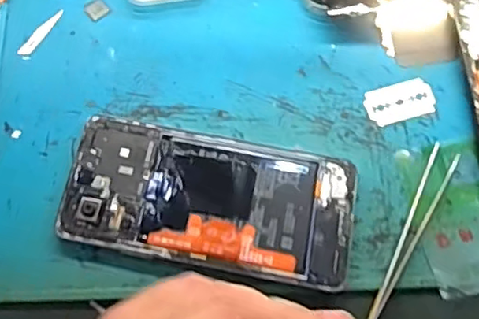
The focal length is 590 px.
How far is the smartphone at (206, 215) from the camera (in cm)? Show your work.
Edges: (69, 175), (350, 229)
True size parallel to the image plane ≈ 16.3 cm
Size in the image = √((350 − 69)² + (229 − 175)²) = 286 px
Distance = focal length × true size ÷ size in the image = 590 × 16.3 ÷ 286 = 33.6 cm
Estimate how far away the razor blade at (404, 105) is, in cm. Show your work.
Edges: (366, 112), (433, 93)
True size parallel to the image plane ≈ 4.3 cm
Size in the image = √((433 − 366)² + (112 − 93)²) = 70 px
Distance = focal length × true size ÷ size in the image = 590 × 4.3 ÷ 70 = 36.2 cm
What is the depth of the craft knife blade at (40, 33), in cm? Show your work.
Edges: (61, 9), (21, 56)
True size parallel to the image plane ≈ 4.0 cm
Size in the image = √((61 − 21)² + (56 − 9)²) = 62 px
Distance = focal length × true size ÷ size in the image = 590 × 4.0 ÷ 62 = 38.1 cm
